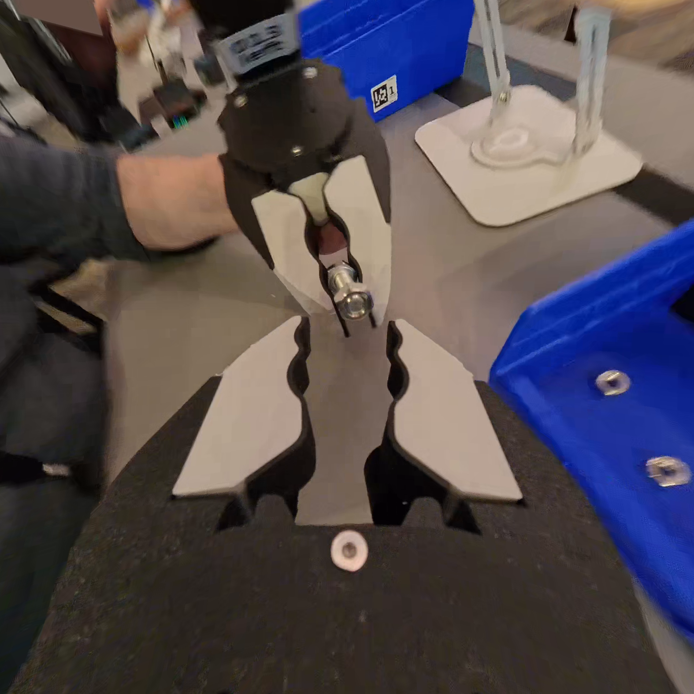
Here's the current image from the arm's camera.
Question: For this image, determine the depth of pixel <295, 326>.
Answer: I'd say 11.6 cm.

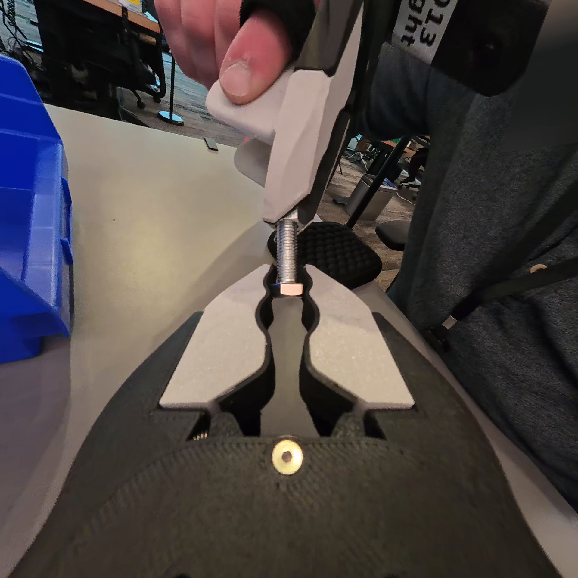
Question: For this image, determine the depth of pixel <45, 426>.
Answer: I'd say 13.2 cm.

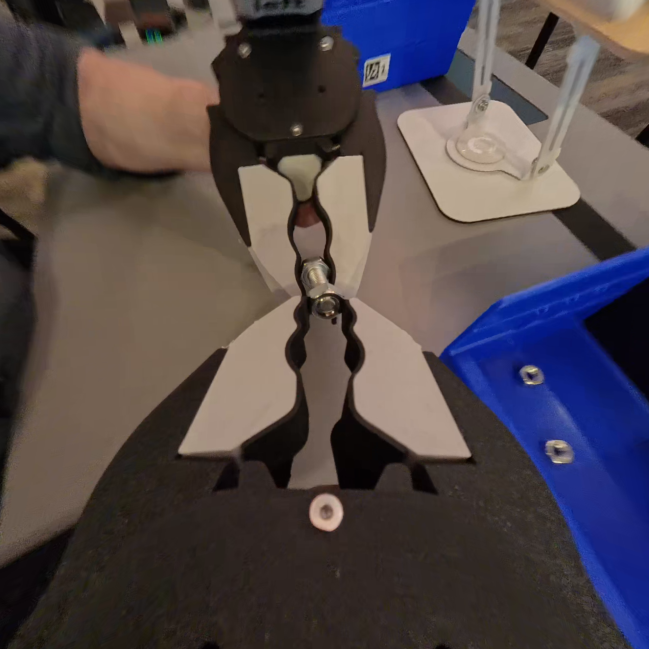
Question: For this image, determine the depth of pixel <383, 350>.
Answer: I'd say 9.3 cm.

